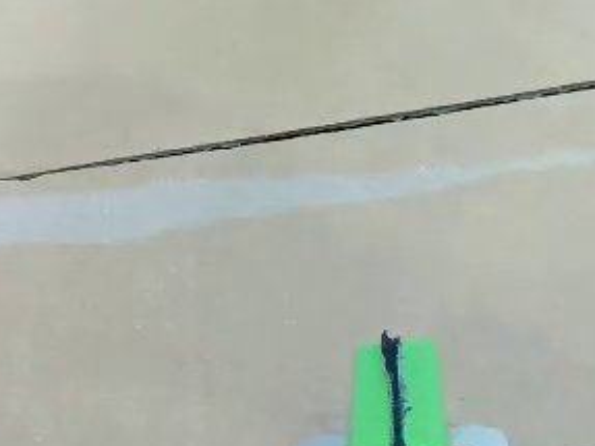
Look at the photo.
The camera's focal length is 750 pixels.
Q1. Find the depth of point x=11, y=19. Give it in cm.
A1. 25.9

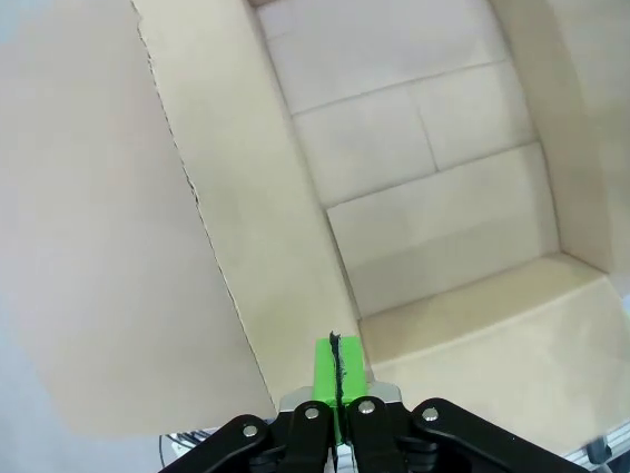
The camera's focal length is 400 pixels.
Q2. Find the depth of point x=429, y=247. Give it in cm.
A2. 41.2

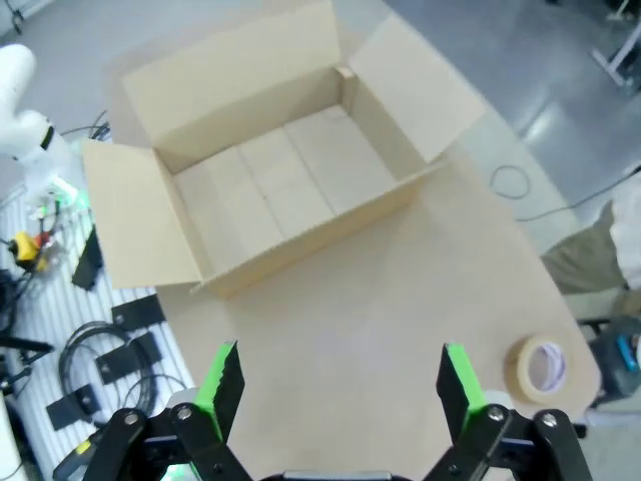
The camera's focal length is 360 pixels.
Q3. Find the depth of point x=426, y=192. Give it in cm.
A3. 60.1

